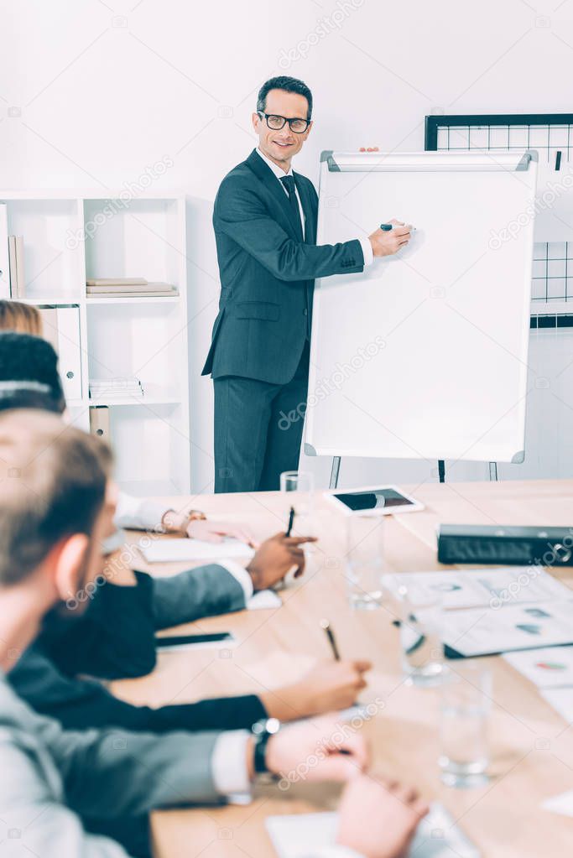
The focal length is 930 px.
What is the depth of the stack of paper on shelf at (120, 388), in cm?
351.2
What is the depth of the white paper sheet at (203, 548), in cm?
181.1
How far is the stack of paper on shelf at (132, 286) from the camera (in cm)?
340.0
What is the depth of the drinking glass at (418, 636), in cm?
128.5
